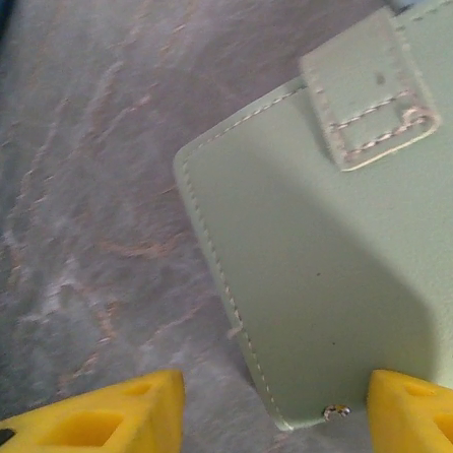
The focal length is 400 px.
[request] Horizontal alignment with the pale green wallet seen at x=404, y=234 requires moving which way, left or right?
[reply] Right!
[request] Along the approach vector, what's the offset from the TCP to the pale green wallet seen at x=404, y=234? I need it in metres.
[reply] 0.012 metres in the pointing direction.
